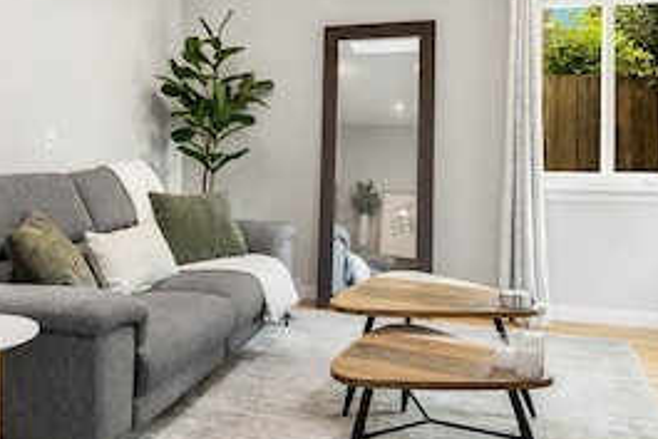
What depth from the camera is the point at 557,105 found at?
192 inches

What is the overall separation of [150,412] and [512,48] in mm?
3131

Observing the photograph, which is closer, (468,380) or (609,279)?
(468,380)

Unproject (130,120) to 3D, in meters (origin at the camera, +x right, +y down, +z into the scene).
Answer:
(-1.30, -0.65, 4.65)

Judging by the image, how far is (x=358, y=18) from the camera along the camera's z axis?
4.94 m

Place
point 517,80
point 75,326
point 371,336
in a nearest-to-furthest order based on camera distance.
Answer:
point 75,326 < point 371,336 < point 517,80

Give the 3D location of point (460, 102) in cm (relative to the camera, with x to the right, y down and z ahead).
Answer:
(82, -76, 482)

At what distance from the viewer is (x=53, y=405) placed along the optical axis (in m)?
2.29

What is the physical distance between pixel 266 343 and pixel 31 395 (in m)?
1.91

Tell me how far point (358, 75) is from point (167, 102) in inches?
53.8

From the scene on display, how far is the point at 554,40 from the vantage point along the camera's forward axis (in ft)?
15.9

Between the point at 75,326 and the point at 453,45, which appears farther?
the point at 453,45

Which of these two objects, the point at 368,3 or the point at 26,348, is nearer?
the point at 26,348

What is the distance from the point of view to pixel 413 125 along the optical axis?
4876mm

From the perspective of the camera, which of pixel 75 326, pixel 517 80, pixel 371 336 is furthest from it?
pixel 517 80

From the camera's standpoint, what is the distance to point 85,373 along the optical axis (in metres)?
2.25

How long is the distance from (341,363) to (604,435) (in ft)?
3.81

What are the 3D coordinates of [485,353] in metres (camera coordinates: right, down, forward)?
(0.54, 0.47, 2.82)

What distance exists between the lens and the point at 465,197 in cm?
486

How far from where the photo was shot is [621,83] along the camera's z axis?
4780 millimetres

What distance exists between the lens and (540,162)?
460 cm

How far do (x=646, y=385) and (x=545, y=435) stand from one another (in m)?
0.89

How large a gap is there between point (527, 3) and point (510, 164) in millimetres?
974
